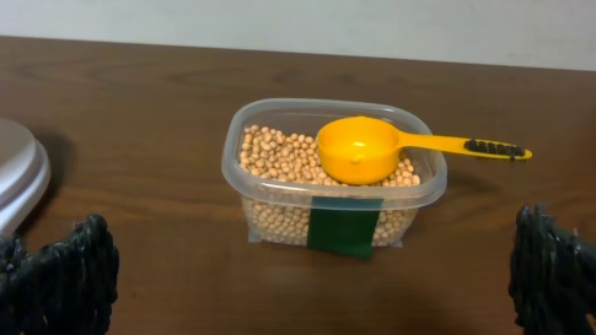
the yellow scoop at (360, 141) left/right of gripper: Right.
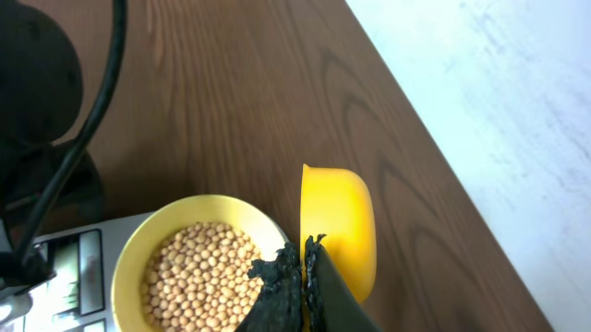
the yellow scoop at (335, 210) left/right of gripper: Right.
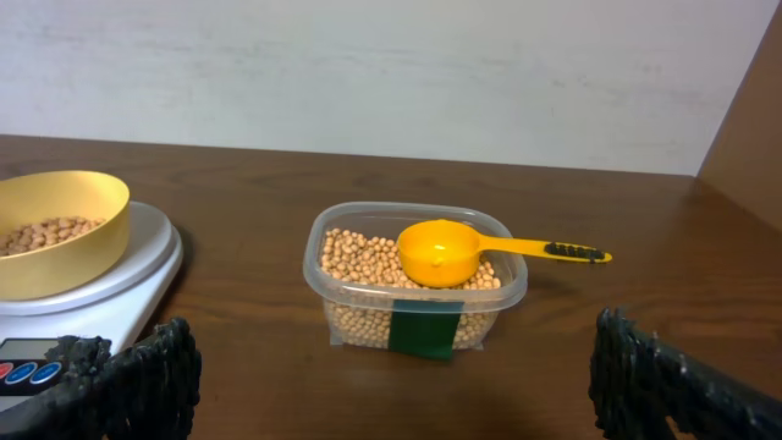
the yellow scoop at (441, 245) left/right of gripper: Right.
